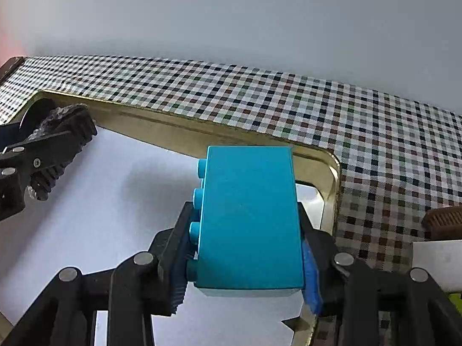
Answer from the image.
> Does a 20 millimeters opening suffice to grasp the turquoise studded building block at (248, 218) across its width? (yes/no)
no
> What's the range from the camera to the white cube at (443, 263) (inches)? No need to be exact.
approximately 6 inches
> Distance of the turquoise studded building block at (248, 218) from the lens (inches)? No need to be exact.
approximately 4 inches
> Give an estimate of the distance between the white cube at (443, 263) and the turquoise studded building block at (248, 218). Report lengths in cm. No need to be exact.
approximately 18 centimeters
